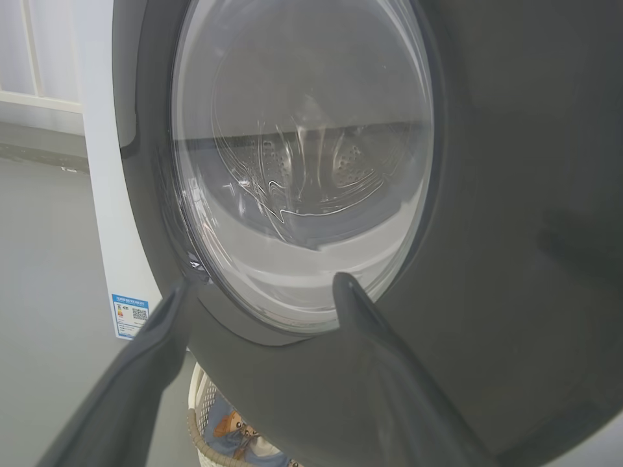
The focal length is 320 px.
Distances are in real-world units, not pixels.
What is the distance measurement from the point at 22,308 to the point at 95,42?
0.589 metres

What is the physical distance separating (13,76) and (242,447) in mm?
1537

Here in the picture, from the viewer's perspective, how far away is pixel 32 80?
3.631ft

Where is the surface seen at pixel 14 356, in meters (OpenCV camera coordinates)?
(-0.549, 0.228, 0.510)

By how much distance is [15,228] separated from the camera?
82.1 centimetres

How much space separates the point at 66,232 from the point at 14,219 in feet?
0.578

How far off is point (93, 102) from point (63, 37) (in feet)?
3.398

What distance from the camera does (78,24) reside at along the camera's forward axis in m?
0.338

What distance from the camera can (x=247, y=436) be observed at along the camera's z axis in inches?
17.78

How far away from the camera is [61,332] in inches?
22.83

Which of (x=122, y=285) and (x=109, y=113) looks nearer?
(x=109, y=113)

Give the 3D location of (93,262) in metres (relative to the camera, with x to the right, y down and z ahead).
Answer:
(-0.573, 0.075, 0.777)

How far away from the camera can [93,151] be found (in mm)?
413

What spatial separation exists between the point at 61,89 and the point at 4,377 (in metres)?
1.139

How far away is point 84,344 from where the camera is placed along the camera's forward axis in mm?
571

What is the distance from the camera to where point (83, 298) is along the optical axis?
671mm

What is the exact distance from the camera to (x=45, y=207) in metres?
0.946

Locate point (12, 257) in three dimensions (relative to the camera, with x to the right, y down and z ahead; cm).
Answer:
(-76.7, 6.0, 72.0)

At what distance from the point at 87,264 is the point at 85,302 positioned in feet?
0.504

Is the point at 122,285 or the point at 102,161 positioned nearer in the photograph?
the point at 102,161
